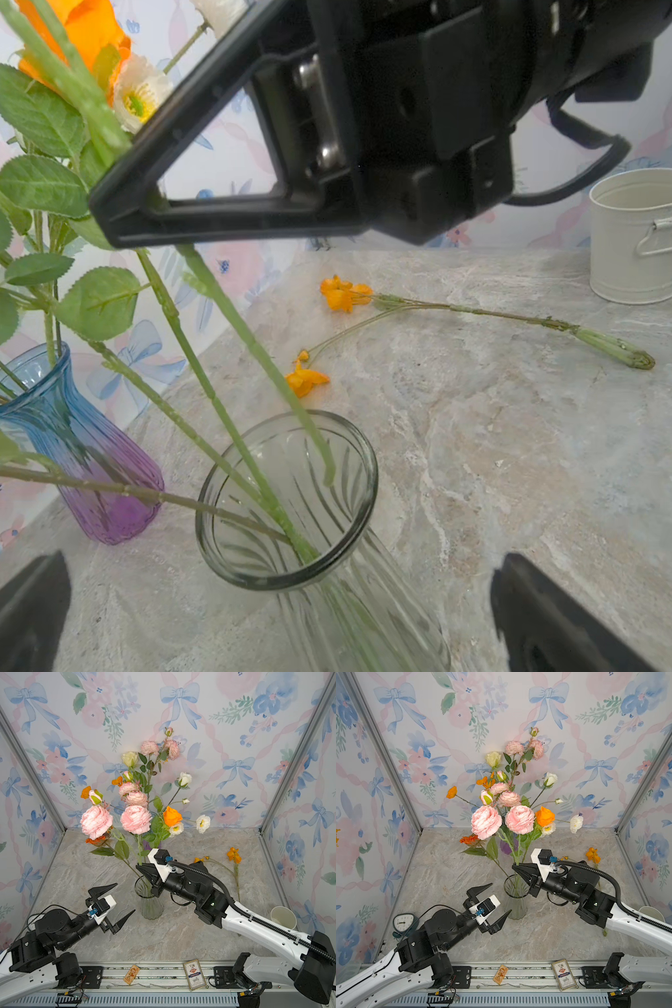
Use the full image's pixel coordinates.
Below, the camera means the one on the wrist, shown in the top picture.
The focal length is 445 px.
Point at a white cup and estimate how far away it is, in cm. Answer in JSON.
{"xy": [639, 235], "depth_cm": 47.4}
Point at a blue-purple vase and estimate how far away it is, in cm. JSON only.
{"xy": [76, 438], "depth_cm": 48.7}
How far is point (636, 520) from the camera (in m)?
0.350
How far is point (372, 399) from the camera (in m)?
0.555
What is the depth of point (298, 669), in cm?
35.9
